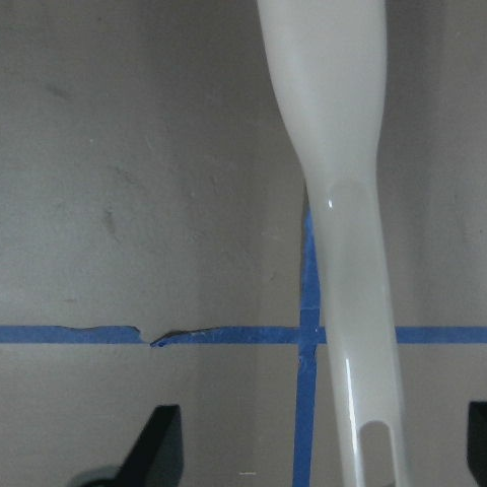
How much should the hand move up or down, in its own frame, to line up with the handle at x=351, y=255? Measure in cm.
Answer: up: 5
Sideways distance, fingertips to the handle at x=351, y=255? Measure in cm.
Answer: right: 1
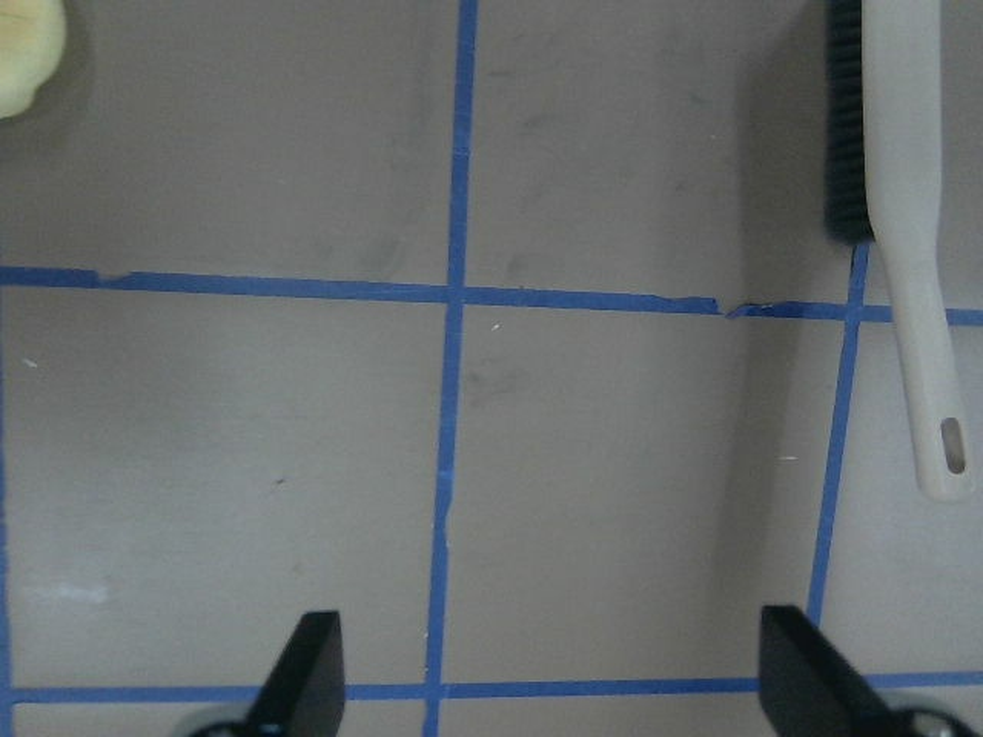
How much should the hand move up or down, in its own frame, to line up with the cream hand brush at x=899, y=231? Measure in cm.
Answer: up: 11
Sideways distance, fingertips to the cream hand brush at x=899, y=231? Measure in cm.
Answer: right: 20
